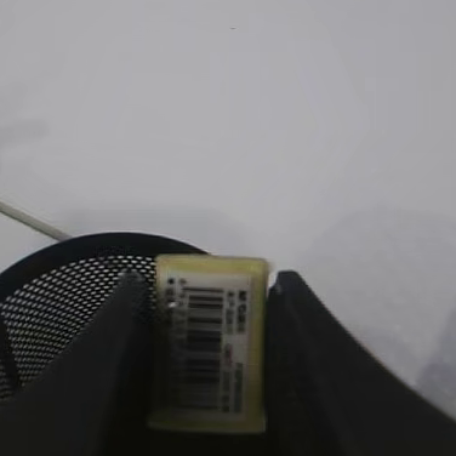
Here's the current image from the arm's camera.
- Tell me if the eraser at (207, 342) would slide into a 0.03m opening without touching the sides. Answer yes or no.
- Yes.
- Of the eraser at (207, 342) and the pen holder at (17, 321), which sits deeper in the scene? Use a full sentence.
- Ranking the eraser at (207, 342) and the pen holder at (17, 321) by depth, the farther comes out as the pen holder.
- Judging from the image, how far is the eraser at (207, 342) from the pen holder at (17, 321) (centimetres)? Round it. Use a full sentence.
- Going straight from the eraser at (207, 342) to the pen holder at (17, 321) covers 7cm.
